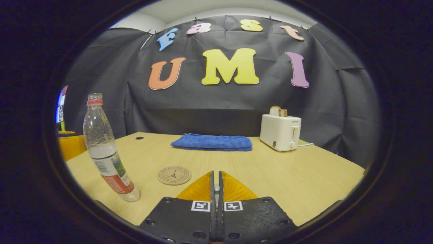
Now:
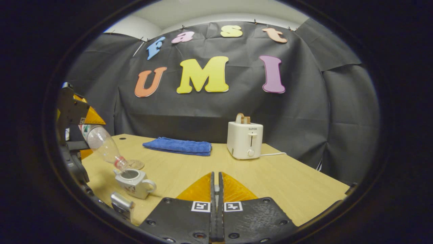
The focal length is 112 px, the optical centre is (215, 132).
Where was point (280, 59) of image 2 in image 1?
[302, 55]
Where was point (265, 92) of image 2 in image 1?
[292, 86]
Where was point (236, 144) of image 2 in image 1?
[279, 137]
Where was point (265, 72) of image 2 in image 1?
[291, 67]
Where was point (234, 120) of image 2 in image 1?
[267, 112]
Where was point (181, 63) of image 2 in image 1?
[204, 53]
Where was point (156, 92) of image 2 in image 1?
[175, 84]
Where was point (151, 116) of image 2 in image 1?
[172, 110]
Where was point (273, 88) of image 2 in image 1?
[300, 82]
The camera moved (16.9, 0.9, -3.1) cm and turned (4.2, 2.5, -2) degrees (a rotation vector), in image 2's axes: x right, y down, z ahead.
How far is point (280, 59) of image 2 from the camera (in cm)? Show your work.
In image 1: (302, 55)
Lens distortion: too large to triangulate
Depth: about 52.4 cm
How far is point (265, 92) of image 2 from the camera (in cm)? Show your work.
In image 1: (292, 86)
Lens distortion: too large to triangulate
Depth: about 60.4 cm
